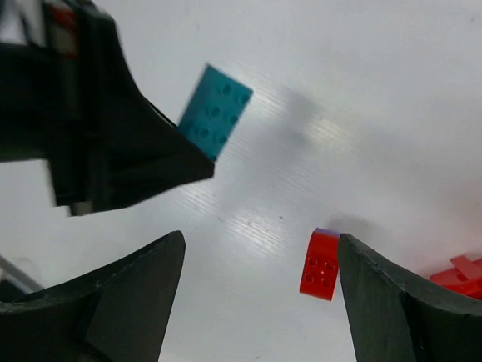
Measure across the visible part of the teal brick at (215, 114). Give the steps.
Real size ≈ 3.2 cm
Edges: (190, 101), (234, 125)
Apparent size = √((234 − 190)² + (125 − 101)²) = 50 px
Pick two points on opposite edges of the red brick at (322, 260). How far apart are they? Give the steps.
Real size ≈ 6.1 cm
Edges: (315, 296), (328, 231)
Apparent size = √((328 − 315)² + (296 − 231)²) = 66 px
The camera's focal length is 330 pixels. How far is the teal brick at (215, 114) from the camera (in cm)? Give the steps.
Distance from the camera = focal length × real size / apparent size = 330 × 3.2 / 50 = 21.1 cm
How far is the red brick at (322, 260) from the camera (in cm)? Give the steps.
Distance from the camera = focal length × real size / apparent size = 330 × 6.1 / 66 = 30.5 cm
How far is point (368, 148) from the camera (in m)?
0.342
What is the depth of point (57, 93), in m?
0.131
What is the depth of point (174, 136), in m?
0.187
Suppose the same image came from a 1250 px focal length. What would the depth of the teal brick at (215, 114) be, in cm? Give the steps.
Distance from the camera = focal length × real size / apparent size = 1250 × 3.2 / 50 = 80.0 cm
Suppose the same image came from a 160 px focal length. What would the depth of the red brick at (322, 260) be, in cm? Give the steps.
Distance from the camera = focal length × real size / apparent size = 160 × 6.1 / 66 = 14.8 cm
